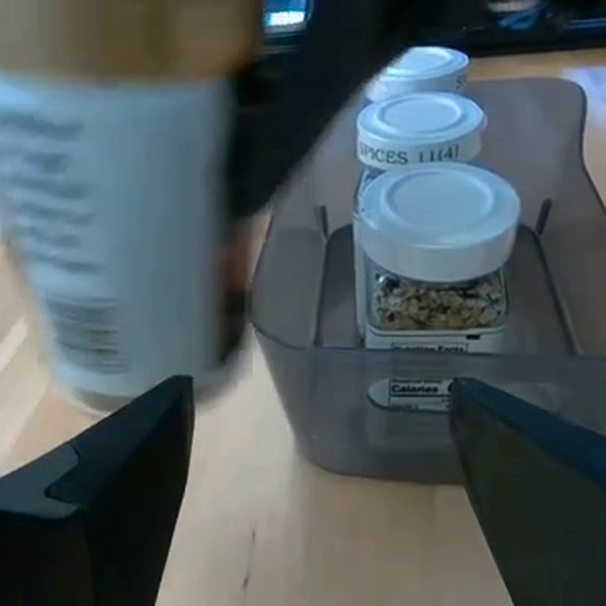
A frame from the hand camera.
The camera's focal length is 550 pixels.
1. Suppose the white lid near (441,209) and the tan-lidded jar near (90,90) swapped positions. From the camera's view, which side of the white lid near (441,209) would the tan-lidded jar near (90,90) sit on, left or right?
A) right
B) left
A
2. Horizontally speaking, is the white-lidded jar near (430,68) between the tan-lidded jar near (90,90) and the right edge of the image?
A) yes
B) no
A
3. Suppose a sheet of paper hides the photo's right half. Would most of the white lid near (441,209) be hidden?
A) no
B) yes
B
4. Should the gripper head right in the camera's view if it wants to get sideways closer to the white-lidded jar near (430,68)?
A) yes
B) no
A
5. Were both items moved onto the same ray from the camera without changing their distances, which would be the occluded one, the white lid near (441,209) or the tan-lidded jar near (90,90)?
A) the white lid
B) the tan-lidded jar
A
